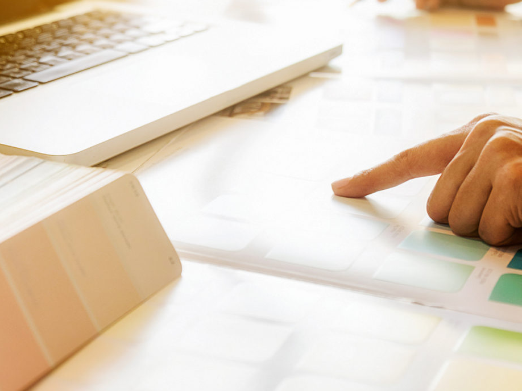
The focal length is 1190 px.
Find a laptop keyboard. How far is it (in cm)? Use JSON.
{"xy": [13, 62], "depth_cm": 79.7}
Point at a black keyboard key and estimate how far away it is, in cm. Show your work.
Position in the image: (74, 65)
Endpoints: (24, 78), (125, 53)
Apparent size = sqrt((125 - 24)**2 + (78 - 53)**2) = 104 px
Real size ~ 7.0 cm
Distance from the camera = focal length * real size / apparent size = 1190 * 7.0 / 104 = 80.1 cm
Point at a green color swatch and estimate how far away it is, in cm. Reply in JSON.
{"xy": [512, 346], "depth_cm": 54.2}
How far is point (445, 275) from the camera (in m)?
0.593
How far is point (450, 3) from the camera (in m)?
1.097
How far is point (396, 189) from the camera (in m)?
0.681
